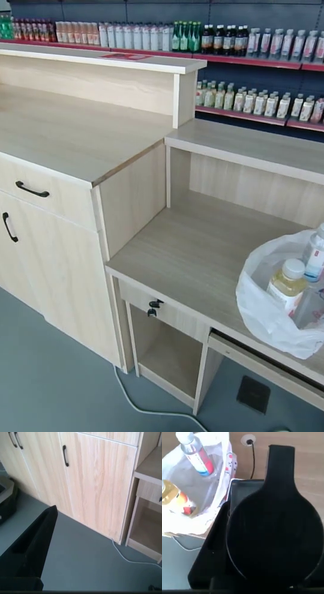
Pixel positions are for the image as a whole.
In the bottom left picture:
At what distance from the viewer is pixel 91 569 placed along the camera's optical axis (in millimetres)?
881

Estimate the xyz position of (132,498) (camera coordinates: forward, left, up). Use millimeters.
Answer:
(677, -240, 68)

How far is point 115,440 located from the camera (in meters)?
0.54

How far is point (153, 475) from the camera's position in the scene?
0.54 m

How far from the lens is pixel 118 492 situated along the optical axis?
0.68 meters

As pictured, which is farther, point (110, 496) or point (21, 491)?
point (21, 491)

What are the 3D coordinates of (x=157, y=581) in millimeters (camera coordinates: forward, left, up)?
(799, -439, -395)

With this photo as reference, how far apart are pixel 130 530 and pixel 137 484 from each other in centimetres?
29.3

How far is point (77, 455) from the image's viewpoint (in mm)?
690

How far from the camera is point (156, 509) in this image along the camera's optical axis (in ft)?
3.18

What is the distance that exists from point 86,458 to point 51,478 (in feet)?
1.08

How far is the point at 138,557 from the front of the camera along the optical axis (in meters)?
0.90

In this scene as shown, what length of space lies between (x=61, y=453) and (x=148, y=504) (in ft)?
2.14

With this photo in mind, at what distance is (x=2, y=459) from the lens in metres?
1.16

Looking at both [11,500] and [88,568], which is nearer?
[88,568]

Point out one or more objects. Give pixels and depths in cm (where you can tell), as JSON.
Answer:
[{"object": "white cable", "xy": [136, 562]}, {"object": "wooden cabinet door", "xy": [100, 477], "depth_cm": 68.8}]

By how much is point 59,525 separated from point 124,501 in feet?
1.86
